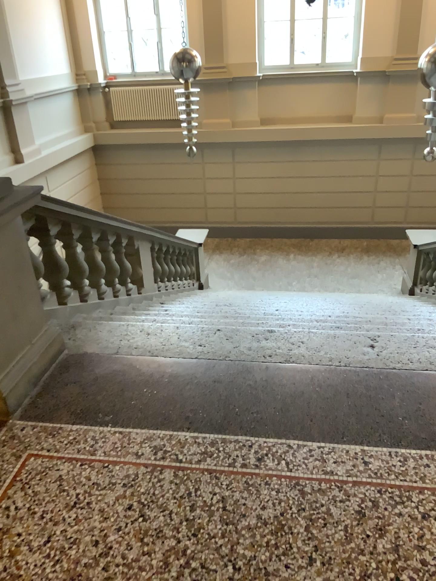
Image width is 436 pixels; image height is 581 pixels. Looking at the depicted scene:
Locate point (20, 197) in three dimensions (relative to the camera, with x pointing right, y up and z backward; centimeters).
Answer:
(-90, 40, -221)

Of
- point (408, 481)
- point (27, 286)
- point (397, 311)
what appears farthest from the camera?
point (397, 311)

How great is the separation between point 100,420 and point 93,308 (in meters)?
1.23

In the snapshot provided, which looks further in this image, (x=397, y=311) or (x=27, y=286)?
(x=397, y=311)

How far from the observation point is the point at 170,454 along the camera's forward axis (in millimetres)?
1936

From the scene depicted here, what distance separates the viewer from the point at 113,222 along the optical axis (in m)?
3.84

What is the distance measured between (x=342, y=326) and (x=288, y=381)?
769 mm

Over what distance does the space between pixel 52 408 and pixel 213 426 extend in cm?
75

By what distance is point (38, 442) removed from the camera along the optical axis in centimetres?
202

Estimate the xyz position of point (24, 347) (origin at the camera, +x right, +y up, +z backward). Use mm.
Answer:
(-923, -303, -2336)

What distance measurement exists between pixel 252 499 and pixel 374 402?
76cm

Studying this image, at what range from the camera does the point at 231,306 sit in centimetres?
350

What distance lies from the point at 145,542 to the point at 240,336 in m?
1.37

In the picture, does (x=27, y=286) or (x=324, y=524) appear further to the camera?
(x=27, y=286)

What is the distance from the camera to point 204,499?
1732mm

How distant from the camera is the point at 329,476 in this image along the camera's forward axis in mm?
1799

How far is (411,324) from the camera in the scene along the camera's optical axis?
2.96 metres

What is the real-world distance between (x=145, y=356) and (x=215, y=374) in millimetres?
415

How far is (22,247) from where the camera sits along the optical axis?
230cm

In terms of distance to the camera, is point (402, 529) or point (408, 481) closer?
point (402, 529)

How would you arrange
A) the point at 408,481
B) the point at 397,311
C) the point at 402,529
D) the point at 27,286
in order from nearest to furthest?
the point at 402,529 → the point at 408,481 → the point at 27,286 → the point at 397,311

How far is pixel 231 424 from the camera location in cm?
208

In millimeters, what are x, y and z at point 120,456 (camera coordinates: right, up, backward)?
(-386, -687, -1938)
